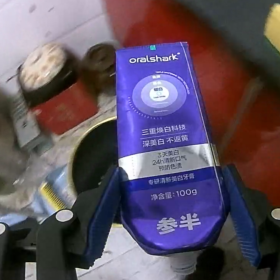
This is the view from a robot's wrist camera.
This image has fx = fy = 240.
Quick one: is the purple toothpaste tube seen at (x=165, y=138) under 7.7 centimeters wide? (Y/N) Y
Depth-wise, which is further back, the red box seen at (x=61, y=107) or the purple toothpaste tube seen at (x=165, y=138)? red box
